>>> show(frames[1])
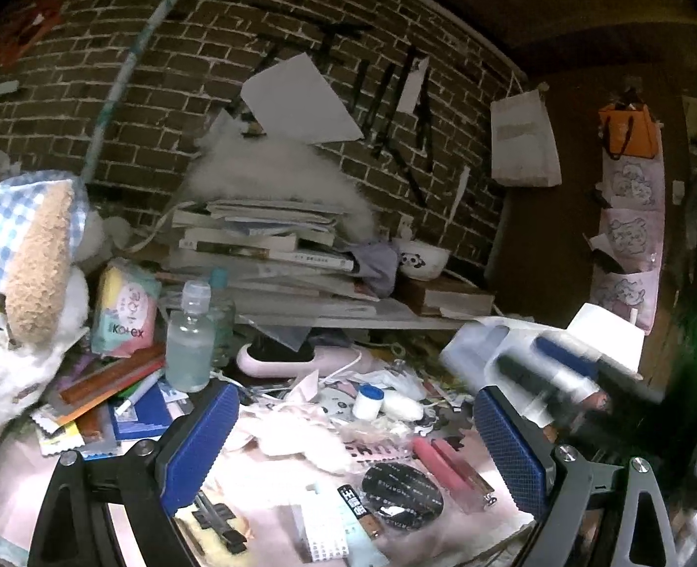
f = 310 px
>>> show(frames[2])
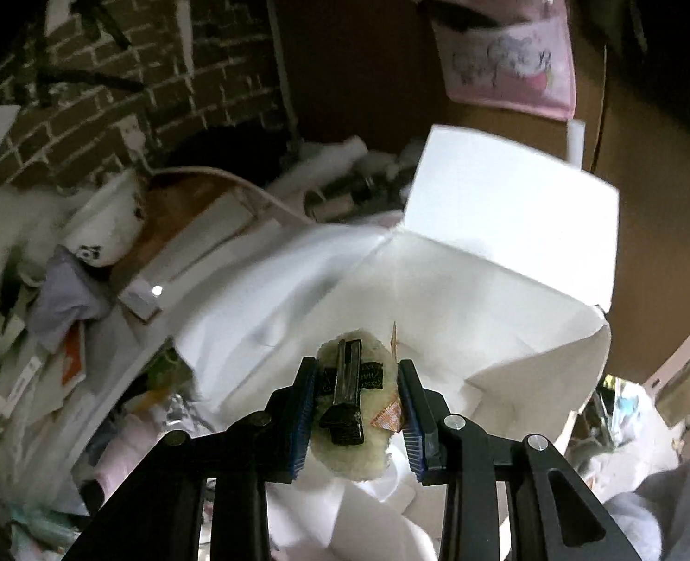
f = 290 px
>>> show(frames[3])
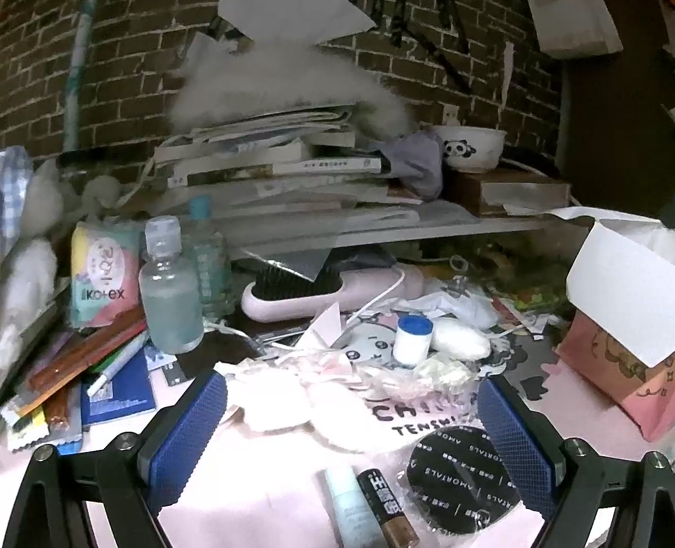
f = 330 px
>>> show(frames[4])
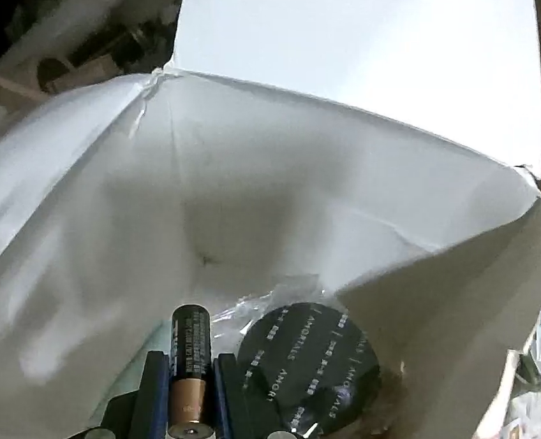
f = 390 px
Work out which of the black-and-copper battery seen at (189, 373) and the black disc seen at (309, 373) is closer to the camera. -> the black-and-copper battery
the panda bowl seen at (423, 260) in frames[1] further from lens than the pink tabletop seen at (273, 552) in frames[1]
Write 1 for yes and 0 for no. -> 1
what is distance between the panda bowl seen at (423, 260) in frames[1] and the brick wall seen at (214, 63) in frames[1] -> 25.8 in
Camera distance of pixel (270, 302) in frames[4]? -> 7.9 in
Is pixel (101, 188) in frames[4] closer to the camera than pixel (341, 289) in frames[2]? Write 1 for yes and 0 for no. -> 1
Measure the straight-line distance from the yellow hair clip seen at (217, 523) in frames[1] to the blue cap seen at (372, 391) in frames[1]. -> 8.3 in
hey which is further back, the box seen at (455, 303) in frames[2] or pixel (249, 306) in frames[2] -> the box seen at (455, 303) in frames[2]
